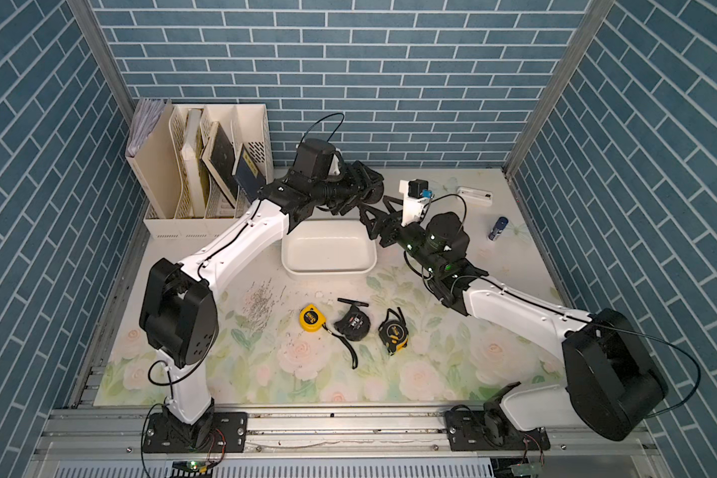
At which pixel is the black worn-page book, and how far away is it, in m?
(217, 158), 1.004 m
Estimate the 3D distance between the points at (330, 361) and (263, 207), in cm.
45.5
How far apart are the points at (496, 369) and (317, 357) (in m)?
0.411
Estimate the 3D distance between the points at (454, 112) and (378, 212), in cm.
55.8
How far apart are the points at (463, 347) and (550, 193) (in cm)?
53.0
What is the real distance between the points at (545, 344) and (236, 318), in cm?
66.2
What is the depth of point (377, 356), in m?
0.852
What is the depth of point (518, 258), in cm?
103.2
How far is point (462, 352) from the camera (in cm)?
86.3
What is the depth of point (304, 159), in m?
0.631
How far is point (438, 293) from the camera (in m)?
0.659
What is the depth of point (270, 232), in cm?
56.8
